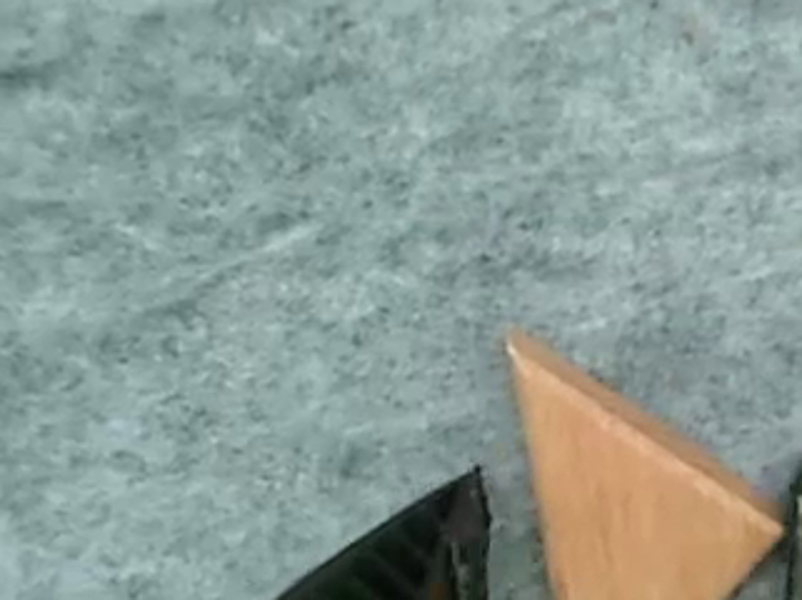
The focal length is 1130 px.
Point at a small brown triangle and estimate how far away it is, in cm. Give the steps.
Location: (638, 556)
Endpoints: (542, 538), (764, 499)
Span in pixels = sqrt((764 - 542)^2 + (538 - 499)^2) = 225 px
Real span: about 2.3 cm
Depth = focal length * real span / span in pixels = 1130 * 2.3 / 225 = 11.6 cm
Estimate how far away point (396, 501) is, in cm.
12.4
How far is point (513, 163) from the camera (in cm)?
11.1
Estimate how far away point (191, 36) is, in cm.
10.8
